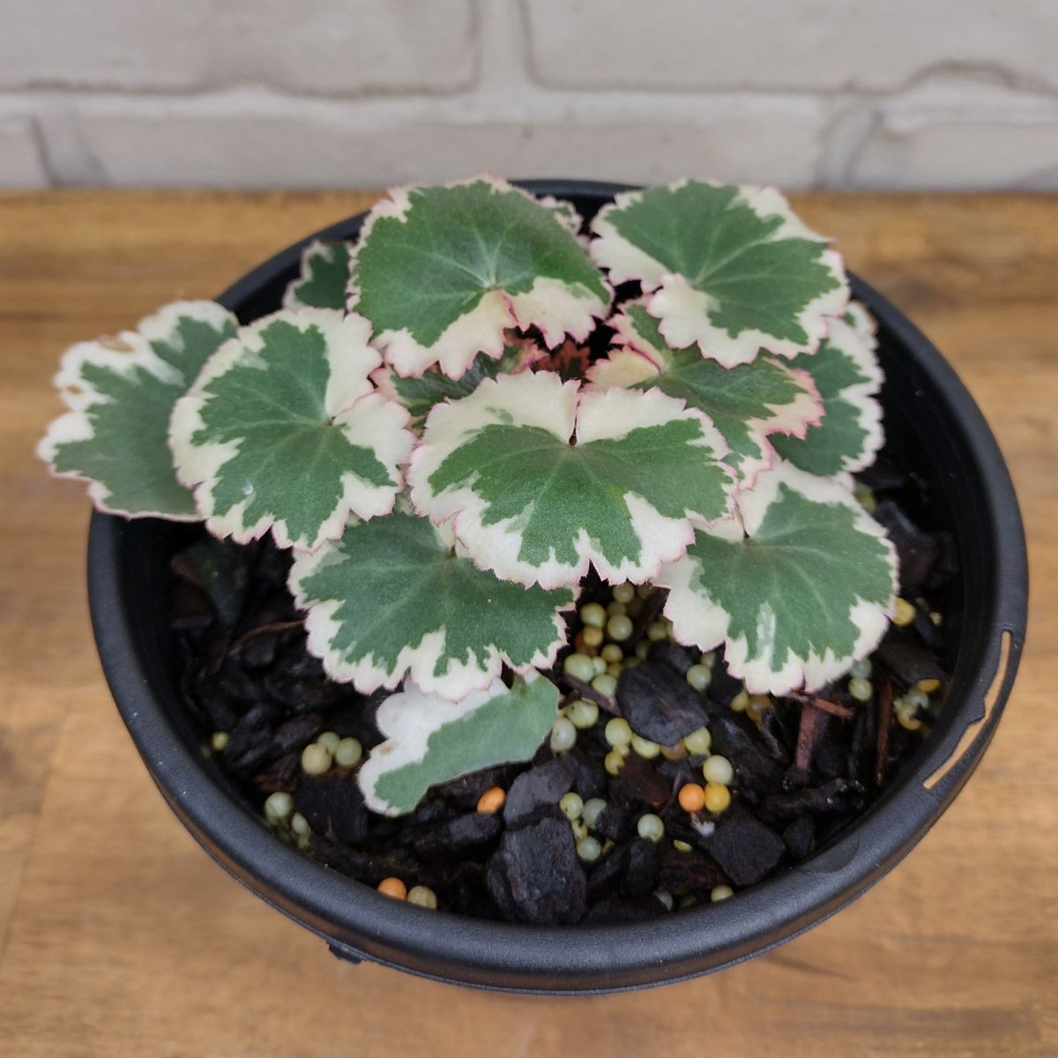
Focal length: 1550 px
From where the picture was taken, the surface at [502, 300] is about twenty-eight centimetres away.
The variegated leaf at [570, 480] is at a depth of twenty-six centimetres.
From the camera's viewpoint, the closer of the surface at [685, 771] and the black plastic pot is the black plastic pot.
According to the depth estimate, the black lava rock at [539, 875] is twenty-eight centimetres from the camera.
